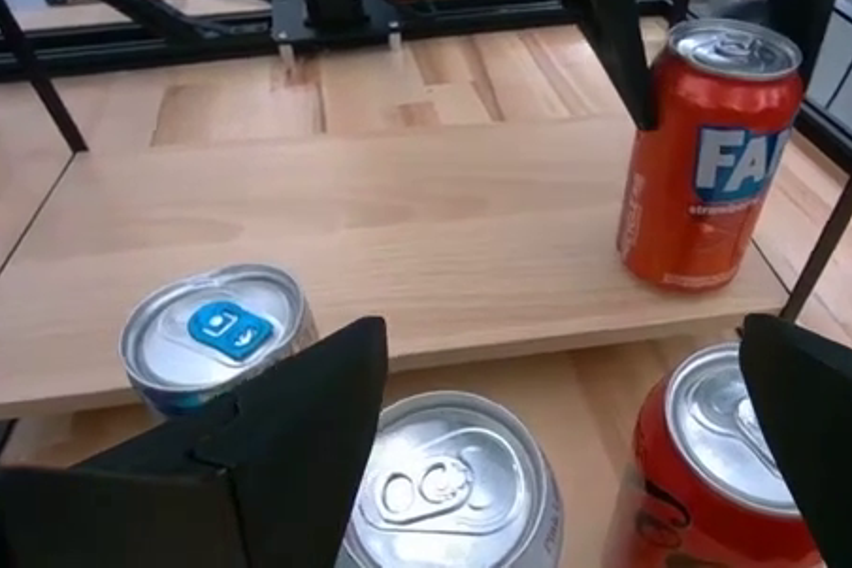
Aligning the TCP with the red can at <704, 512> requires a shift to the right.
The gripper's remaining advance to be level with the red can at <704, 512> is 1.0 in.
To line the gripper up with the silver can at <213, 329>, it needs to move 3.7 in left.
The forward distance from the fingertips along the tool axis to the silver can at <213, 329> is 2.2 in.
